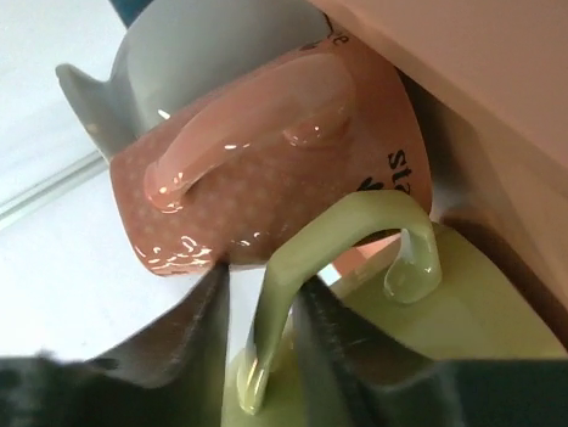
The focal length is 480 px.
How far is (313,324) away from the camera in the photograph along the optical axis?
0.099m

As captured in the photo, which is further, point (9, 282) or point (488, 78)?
point (9, 282)

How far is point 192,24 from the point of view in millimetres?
168

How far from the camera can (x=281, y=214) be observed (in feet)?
0.404

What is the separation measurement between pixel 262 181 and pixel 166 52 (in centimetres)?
7.8

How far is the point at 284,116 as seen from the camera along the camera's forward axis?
114 millimetres

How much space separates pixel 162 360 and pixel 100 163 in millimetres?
749

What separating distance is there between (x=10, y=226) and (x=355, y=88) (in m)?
0.799

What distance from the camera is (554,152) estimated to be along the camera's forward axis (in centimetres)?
7.2

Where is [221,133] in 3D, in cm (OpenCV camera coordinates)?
(-1.5, -1.9, 11.4)

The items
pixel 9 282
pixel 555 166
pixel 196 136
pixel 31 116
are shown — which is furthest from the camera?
pixel 9 282

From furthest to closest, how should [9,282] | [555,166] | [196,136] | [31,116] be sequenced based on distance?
[9,282]
[31,116]
[196,136]
[555,166]

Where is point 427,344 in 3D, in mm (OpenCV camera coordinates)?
(38, 35, 127)

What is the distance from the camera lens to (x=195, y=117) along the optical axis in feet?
0.391

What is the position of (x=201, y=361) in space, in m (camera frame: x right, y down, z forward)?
(-0.015, 0.027, 0.085)

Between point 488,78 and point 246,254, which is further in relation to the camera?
point 246,254

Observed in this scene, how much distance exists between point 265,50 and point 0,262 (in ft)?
2.524

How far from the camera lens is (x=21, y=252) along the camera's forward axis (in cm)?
76.7

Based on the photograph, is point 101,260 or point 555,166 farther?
point 101,260

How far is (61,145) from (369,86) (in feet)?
1.955

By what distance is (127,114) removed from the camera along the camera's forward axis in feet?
0.581

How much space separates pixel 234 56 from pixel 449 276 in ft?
0.330

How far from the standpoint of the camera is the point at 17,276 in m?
0.767
